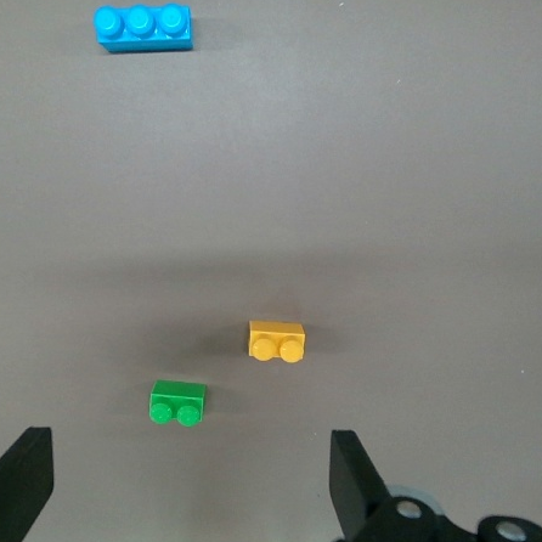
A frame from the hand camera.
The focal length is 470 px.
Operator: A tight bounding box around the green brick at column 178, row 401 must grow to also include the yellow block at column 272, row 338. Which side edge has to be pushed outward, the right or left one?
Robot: right
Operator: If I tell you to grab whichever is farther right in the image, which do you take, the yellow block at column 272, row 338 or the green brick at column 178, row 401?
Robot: the yellow block
